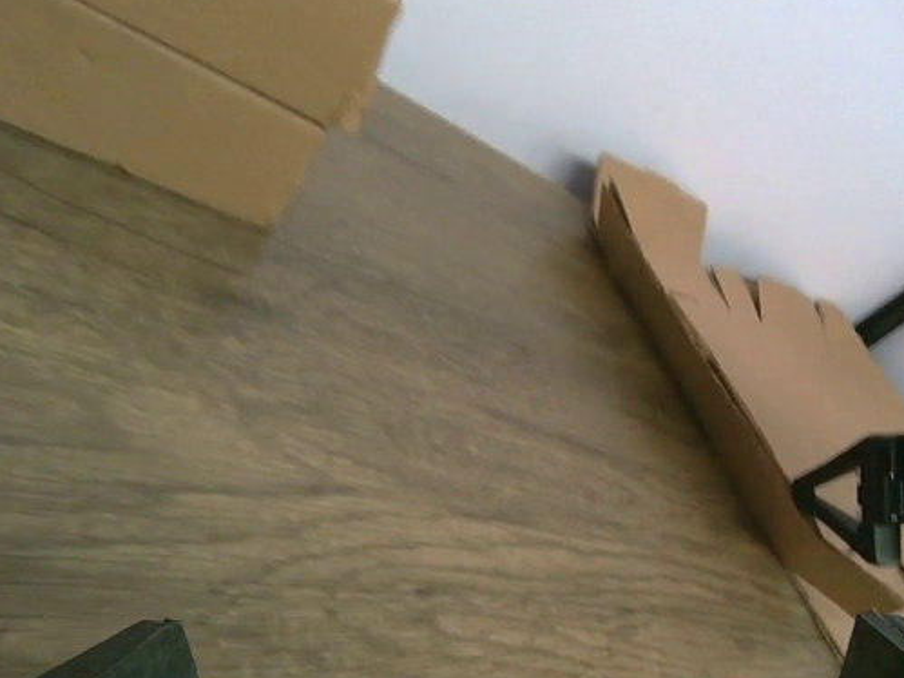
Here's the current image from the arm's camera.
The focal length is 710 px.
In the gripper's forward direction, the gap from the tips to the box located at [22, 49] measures 21 centimetres.
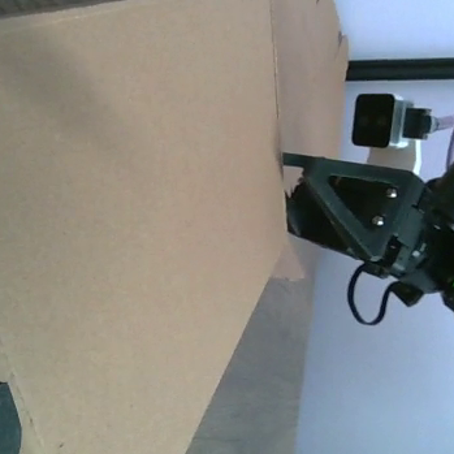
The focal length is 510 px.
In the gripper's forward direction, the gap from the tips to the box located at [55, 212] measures 5 centimetres.
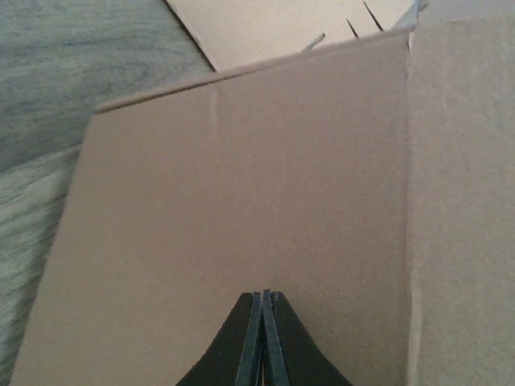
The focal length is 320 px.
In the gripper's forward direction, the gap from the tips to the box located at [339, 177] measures 5 centimetres.
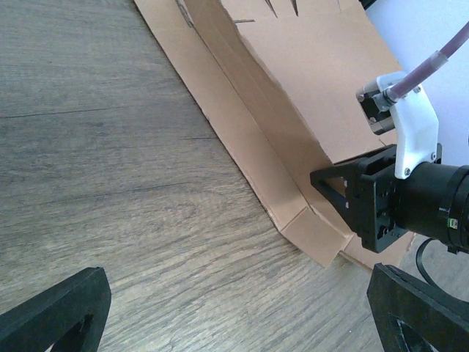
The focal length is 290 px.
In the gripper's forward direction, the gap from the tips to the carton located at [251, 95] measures 26 centimetres.
